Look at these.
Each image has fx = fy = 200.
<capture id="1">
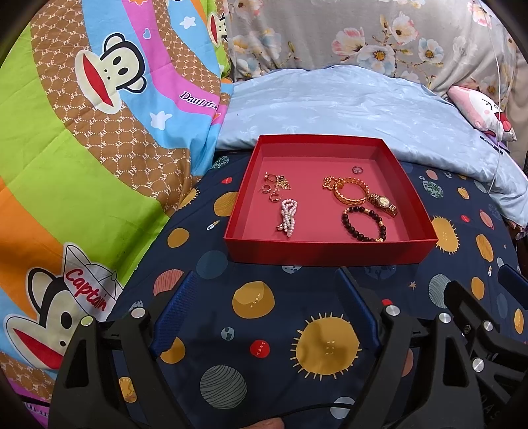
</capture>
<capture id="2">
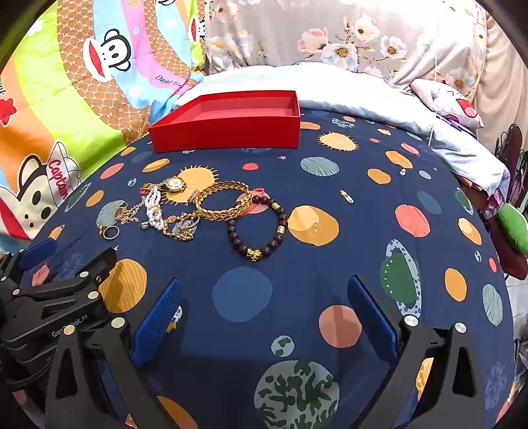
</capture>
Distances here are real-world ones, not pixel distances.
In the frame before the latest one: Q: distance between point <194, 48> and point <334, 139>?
Around 582 millimeters.

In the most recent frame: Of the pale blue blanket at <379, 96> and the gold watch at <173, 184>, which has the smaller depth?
It's the gold watch.

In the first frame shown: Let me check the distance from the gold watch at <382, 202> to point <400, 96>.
It comes to 754 millimeters.

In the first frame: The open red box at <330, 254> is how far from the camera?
The open red box at <330, 254> sits about 199 millimeters away.

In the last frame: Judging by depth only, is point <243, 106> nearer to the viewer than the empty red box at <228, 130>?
no

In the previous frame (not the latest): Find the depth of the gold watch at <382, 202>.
It's about 259 millimeters away.

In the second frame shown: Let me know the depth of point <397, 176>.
Around 235 millimeters.

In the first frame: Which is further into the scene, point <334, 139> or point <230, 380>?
Point <334, 139> lies farther out.

